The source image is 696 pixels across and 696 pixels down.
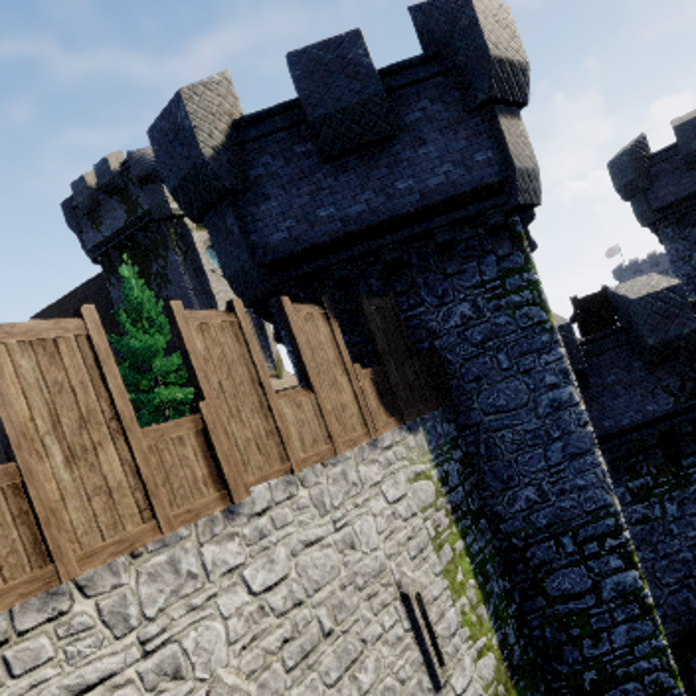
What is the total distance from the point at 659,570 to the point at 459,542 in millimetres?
9316

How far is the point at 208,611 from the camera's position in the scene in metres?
5.89

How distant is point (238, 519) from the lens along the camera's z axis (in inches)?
260

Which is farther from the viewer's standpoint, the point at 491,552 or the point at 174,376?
the point at 174,376

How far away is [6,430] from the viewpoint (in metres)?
5.03

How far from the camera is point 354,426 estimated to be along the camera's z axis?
889 centimetres

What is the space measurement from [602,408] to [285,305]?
10.9 m

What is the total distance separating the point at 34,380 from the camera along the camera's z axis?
5.41 meters

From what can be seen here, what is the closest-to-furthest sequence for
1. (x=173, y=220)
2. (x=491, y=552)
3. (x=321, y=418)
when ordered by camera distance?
1. (x=321, y=418)
2. (x=491, y=552)
3. (x=173, y=220)

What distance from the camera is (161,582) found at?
5.62 meters

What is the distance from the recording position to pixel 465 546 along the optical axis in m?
10.3

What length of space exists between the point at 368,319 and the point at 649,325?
900 cm

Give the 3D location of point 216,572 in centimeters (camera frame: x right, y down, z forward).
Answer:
(-128, 222, 613)

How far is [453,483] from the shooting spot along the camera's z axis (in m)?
10.8

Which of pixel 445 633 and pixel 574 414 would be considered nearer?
pixel 445 633

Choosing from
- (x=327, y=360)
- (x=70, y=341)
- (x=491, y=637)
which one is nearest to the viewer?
(x=70, y=341)

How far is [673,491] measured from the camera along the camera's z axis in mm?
16303

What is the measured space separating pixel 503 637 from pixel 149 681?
7076mm

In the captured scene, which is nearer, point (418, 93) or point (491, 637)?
point (491, 637)

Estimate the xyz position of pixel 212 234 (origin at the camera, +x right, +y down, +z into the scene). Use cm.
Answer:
(-244, -202, 1213)

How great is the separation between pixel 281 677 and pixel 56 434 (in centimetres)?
330

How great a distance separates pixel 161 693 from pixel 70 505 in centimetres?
177

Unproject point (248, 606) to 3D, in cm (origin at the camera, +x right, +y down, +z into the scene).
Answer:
(-100, 263, 628)
